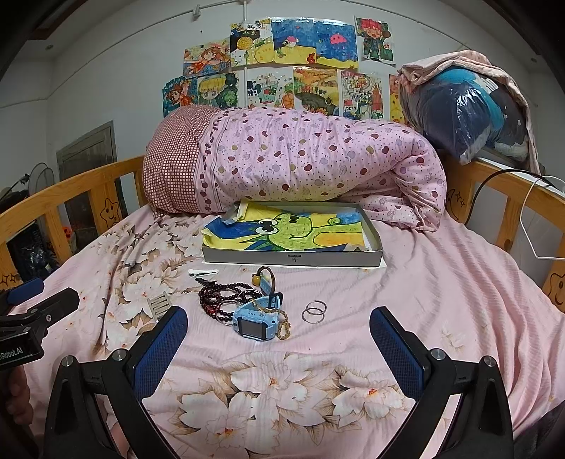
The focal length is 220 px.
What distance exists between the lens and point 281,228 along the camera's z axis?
514 mm

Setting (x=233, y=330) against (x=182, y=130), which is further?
(x=182, y=130)

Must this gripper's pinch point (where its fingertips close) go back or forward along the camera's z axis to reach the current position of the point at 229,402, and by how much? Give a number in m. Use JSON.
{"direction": "forward", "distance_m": 0.042}

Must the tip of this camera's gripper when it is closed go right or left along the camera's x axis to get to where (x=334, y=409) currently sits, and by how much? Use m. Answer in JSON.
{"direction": "right", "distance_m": 0.052}

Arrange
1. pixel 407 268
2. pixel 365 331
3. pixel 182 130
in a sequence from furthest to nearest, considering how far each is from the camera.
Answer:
pixel 182 130
pixel 407 268
pixel 365 331

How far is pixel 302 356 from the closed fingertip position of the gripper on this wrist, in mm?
104

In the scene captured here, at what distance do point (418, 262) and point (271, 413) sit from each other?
344mm

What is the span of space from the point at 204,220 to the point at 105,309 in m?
0.365

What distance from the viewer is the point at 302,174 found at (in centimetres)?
48.6

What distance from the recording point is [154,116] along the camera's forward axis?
101.9cm

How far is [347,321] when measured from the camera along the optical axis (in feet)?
0.850

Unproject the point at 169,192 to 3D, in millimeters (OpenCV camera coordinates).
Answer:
(-320, -157, 565)

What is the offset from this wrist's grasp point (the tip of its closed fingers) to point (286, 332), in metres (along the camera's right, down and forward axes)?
(0.009, 0.072, 0.127)

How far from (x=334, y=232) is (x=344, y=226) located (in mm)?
45

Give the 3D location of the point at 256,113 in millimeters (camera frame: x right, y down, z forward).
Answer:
(-70, -414, 587)

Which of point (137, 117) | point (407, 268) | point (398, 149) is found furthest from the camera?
point (137, 117)

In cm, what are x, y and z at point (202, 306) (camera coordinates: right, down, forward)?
(-10.7, 8.4, 28.2)

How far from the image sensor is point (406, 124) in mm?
1009

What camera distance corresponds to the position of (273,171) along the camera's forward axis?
499 millimetres

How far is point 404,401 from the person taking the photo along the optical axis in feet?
0.490

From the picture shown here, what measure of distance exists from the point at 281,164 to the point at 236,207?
17.0cm

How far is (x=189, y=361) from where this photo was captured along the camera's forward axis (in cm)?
20.8

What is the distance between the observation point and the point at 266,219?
562 mm

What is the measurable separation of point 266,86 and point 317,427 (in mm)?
1327

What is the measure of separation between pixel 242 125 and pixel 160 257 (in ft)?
1.402

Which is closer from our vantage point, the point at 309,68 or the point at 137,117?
the point at 309,68

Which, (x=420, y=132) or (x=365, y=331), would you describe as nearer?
(x=365, y=331)
